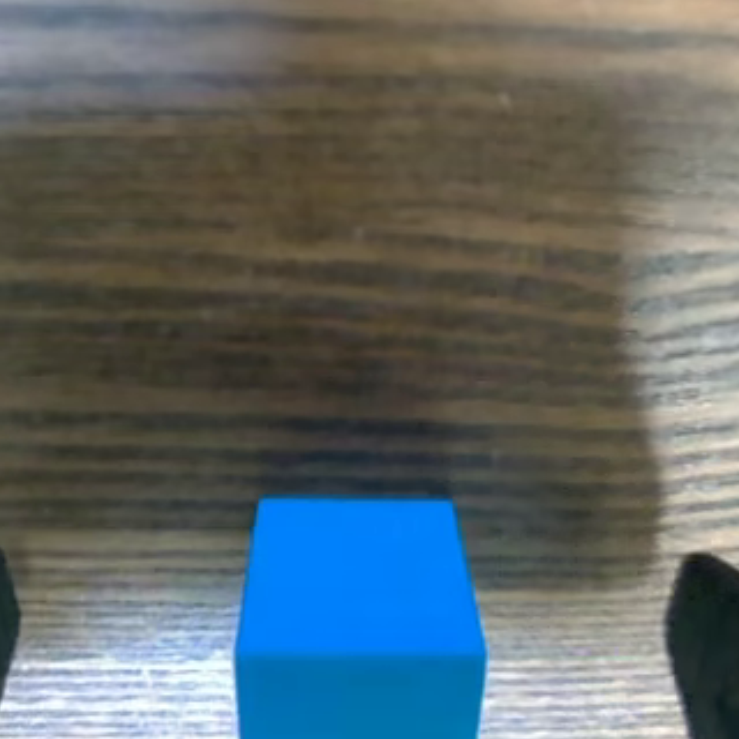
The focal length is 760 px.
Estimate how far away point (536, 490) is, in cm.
9.8
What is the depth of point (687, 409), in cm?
9.4
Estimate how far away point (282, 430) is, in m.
0.09
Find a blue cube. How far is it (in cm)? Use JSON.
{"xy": [359, 654], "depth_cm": 7.5}
